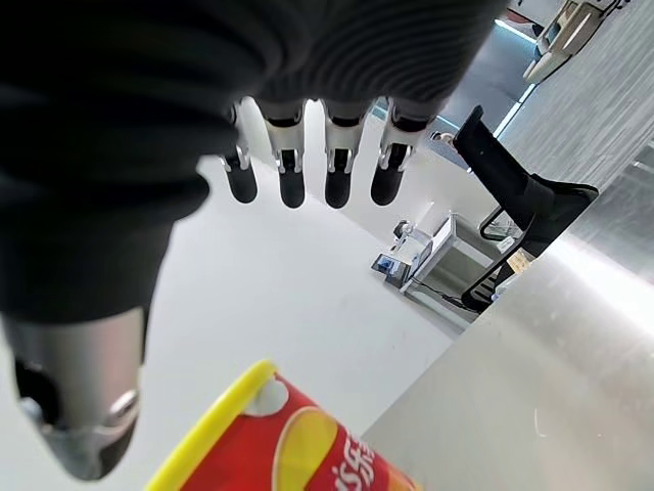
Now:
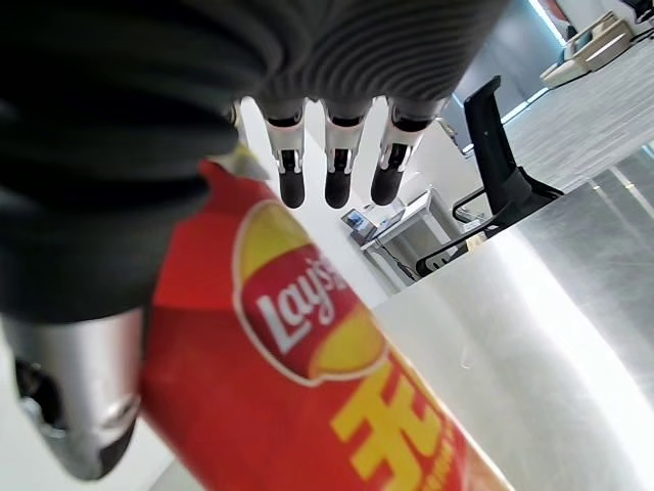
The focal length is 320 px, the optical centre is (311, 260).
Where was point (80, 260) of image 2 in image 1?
on the gripper
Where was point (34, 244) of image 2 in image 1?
on the gripper
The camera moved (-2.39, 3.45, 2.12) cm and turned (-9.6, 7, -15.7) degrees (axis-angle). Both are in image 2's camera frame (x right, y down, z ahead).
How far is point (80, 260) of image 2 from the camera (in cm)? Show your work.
Match in image 1: it moves with the camera, so can't triangulate
Estimated depth ≈ 4.9 cm
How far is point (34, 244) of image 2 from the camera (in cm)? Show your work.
Match in image 1: it moves with the camera, so can't triangulate
Estimated depth ≈ 4.7 cm
